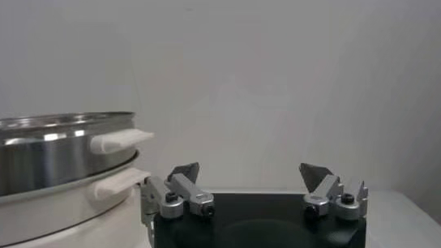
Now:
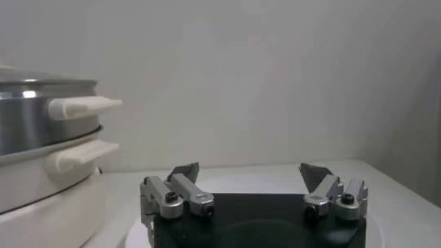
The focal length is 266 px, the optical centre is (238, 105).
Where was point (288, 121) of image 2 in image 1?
[318, 149]
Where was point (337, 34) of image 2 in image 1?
[371, 63]
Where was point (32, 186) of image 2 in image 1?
[76, 210]
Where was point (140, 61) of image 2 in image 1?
[178, 87]
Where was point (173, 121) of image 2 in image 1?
[206, 145]
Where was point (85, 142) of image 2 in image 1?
[122, 171]
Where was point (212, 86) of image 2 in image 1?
[243, 112]
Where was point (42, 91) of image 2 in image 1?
[88, 130]
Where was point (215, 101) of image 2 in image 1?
[245, 127]
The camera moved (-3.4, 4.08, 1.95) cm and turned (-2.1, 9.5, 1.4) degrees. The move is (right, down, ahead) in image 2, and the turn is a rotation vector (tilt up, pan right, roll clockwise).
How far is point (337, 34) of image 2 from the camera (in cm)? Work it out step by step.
Match in image 1: (371, 63)
Lens distortion: small
Without the rotation = (371, 63) rotated by (2.1, -9.5, -1.4) degrees = (319, 53)
Disparity in y = 53 − 34 = 19 px
Pixels from centre = 53 − 105 = -52 px
Depth = (focal length × move down − pixels from centre × move ahead) ÷ disparity = (266 × 4.08 − (-52) × 1.95) ÷ 19 = (1085.28 − (-101.4)) ÷ 19 = 1186.68 ÷ 19 = 62.5 cm
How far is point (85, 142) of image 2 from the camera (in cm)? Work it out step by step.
Match in image 1: (122, 171)
Lens distortion: small
Without the rotation = (122, 171) rotated by (2.1, -9.5, -1.4) degrees = (68, 170)
Disparity in y = 170 − 142 = 28 px
Pixels from centre = 170 − 105 = 65 px
Depth = (focal length × move down − pixels from centre × move ahead) ÷ disparity = (266 × 4.08 − 65 × 1.95) ÷ 28 = (1085.28 − 126.75) ÷ 28 = 958.53 ÷ 28 = 34.2 cm
